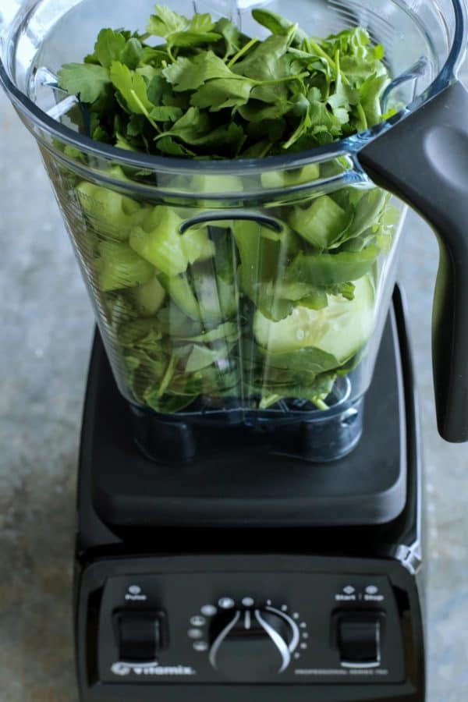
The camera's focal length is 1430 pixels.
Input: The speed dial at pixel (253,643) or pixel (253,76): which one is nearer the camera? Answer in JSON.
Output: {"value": "pixel (253,76)"}
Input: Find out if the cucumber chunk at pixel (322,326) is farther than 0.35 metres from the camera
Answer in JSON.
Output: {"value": true}
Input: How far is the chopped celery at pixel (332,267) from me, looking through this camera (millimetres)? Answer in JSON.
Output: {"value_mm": 697}
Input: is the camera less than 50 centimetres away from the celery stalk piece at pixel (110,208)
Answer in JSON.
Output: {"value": false}
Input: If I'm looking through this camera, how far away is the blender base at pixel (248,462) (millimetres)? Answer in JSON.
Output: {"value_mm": 838}
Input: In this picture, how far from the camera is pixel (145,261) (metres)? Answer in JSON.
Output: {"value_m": 0.699}
